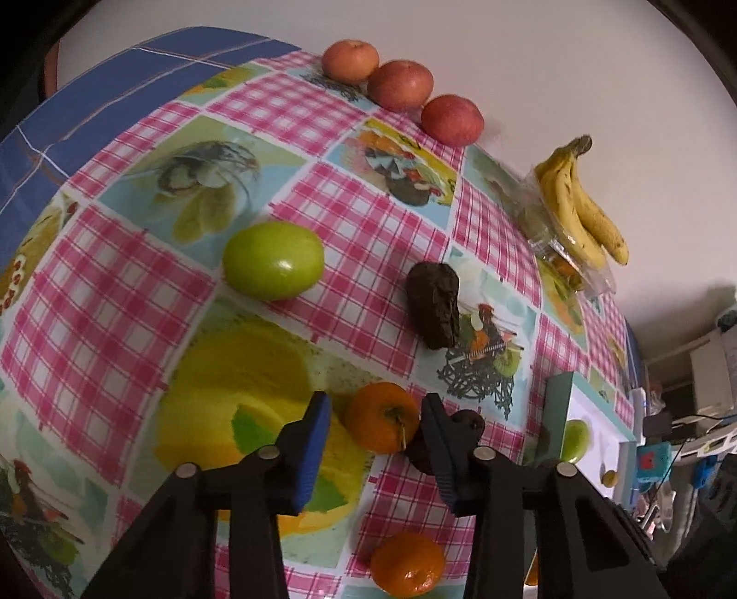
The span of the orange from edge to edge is 33 mm.
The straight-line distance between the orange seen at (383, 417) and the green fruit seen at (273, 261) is 84 mm.
